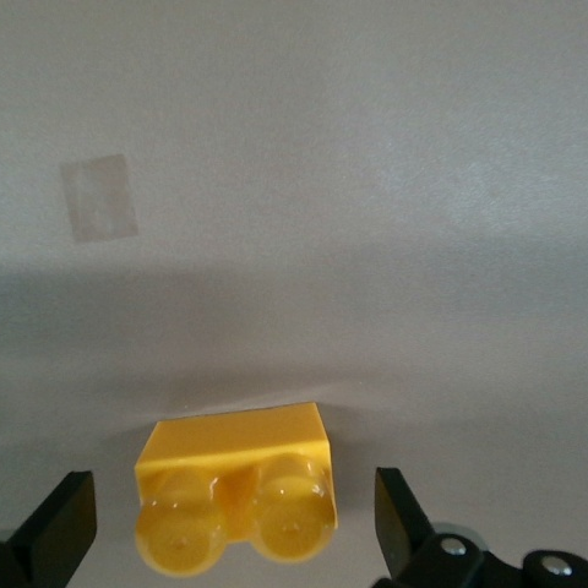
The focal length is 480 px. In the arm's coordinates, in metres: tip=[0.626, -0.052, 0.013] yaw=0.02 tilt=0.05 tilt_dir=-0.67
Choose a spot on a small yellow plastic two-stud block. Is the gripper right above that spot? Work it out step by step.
Small yellow plastic two-stud block: at (232, 477)
Going straight down, the gripper lands at: (237, 478)
Error right in the picture ≈ -0.001 m
Error up in the picture ≈ 0.007 m
Picture right, in the arm's axes = (cos(yaw), sin(yaw)) = (cos(0.02), sin(0.02)) = (1.000, 0.020)
Picture up, in the arm's axes = (-sin(yaw), cos(yaw)) = (-0.020, 1.000)
Move = error right * picture right + error up * picture up = -0.001 * (1.000, 0.020) + 0.007 * (-0.020, 1.000) = (-0.001, 0.007) m
Target = tip + move = (0.626, -0.052) + (-0.001, 0.007) = (0.625, -0.045) m
Distance to move = sqrt((-0.001)^2 + 0.007^2) = 0.007 m
Lined up (within 0.02 m)? 0.007 < 0.02, so yes
